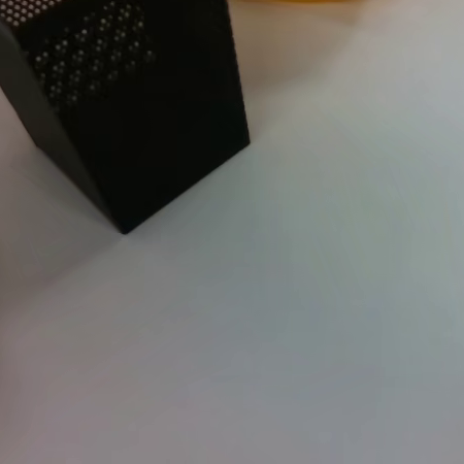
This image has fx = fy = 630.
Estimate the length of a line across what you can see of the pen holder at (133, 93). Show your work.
True size ≈ 9.3 cm
Edges: (8, 101), (243, 101)
Size in pixels = 243 - 8 = 235 px
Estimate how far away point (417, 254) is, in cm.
25.1
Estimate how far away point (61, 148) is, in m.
0.235
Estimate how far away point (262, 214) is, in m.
0.264
